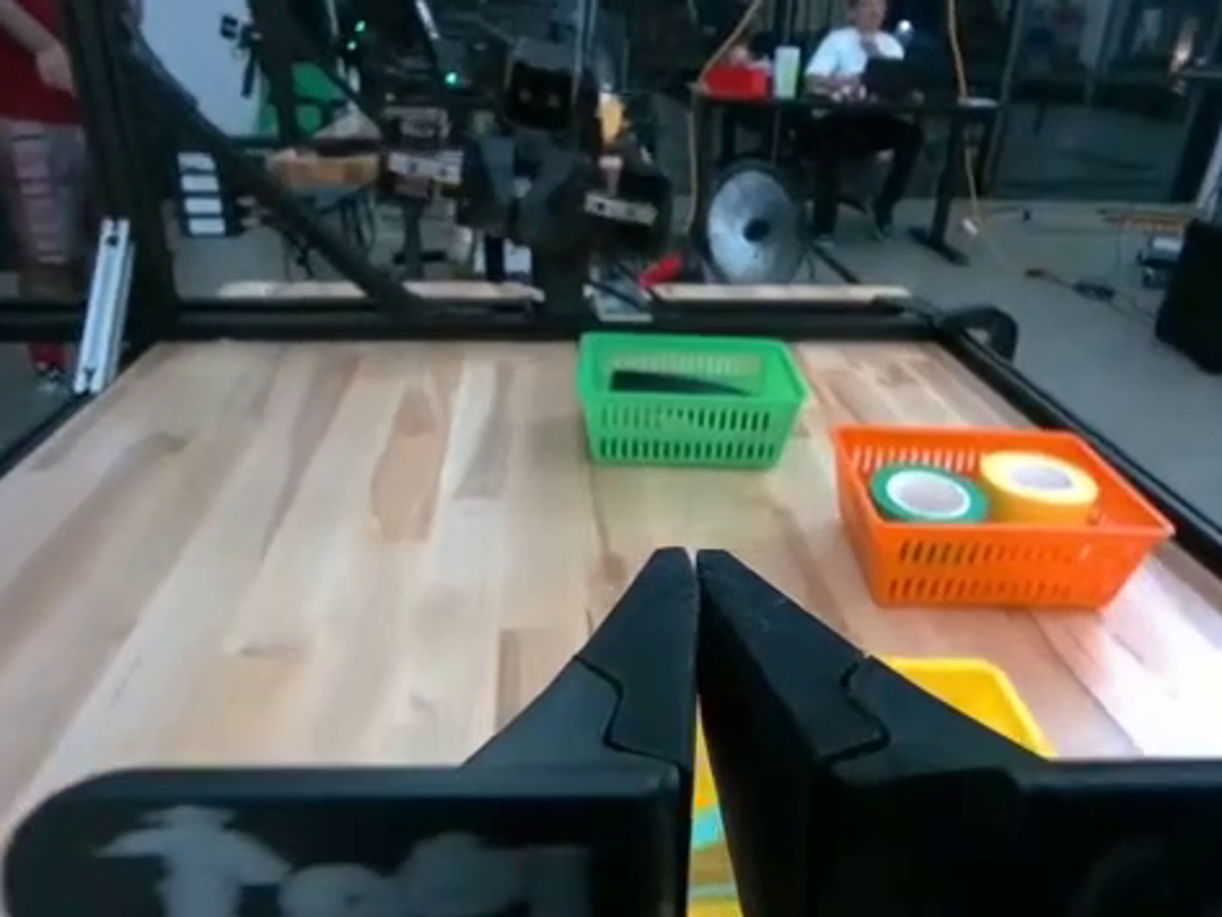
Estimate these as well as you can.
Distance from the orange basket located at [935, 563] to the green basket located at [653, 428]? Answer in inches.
8.0 inches
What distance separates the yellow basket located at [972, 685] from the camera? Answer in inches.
12.4 inches
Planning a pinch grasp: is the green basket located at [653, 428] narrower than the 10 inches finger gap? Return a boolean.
True
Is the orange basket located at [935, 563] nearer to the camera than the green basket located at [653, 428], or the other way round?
The orange basket
